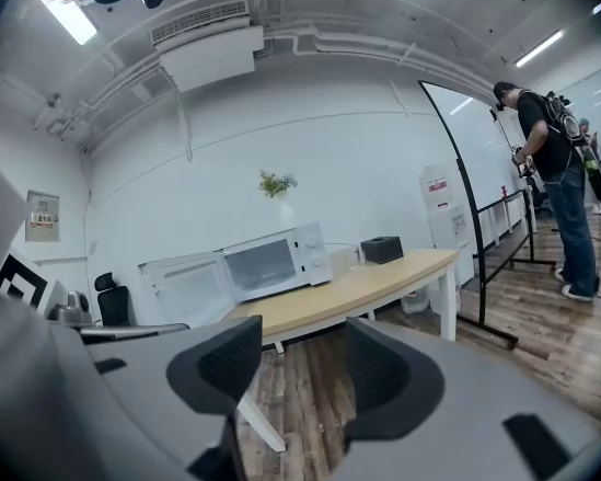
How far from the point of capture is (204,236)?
56.08 inches

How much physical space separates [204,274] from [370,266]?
2.240 feet

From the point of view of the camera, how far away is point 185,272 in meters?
0.430

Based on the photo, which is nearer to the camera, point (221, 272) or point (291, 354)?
point (221, 272)

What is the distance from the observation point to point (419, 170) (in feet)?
5.314

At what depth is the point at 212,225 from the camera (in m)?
1.432

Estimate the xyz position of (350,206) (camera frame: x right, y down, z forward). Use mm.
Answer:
(487, -328, 1538)

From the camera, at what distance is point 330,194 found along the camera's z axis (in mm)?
1525

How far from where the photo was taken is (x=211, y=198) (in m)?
1.436

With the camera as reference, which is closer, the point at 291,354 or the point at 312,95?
the point at 291,354

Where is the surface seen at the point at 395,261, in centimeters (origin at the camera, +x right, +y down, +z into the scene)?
(42.3, 9.4, 67.3)

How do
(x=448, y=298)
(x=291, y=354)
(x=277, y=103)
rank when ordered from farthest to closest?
(x=277, y=103), (x=291, y=354), (x=448, y=298)

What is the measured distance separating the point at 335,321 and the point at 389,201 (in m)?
1.530

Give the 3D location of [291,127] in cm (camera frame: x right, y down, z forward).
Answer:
(-9.2, -117.1, 151.3)

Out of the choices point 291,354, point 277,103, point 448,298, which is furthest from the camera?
point 277,103

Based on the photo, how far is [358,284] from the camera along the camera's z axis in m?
0.563

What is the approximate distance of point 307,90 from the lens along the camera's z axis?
1540mm

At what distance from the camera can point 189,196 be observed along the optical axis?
1420mm

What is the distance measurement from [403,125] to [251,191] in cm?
201.8

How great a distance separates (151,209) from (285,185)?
63.38 inches

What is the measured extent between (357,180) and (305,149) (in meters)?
0.600

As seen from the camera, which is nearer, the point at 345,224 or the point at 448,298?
the point at 448,298

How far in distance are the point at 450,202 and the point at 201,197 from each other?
2.545 metres
